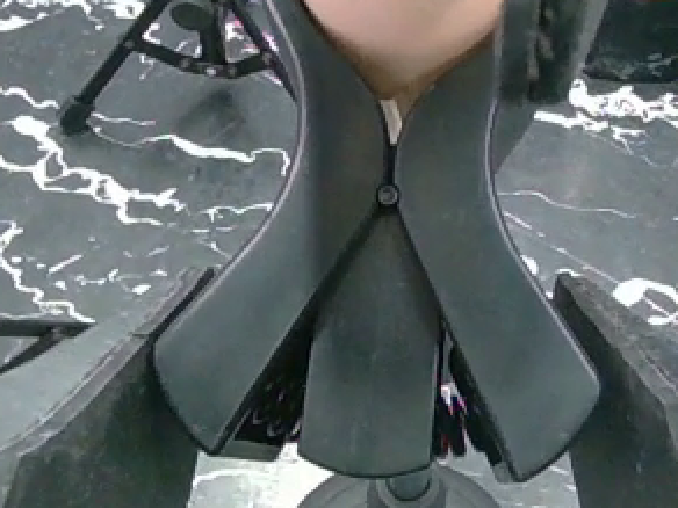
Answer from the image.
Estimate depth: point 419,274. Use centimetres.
11.4 cm.

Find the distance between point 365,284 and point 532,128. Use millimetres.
441 mm.

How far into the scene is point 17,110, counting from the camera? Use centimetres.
53.5 cm.

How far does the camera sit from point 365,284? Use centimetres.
11.5 cm.

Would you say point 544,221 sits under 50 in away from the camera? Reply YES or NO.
YES.

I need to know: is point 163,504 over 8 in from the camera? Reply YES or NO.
NO.

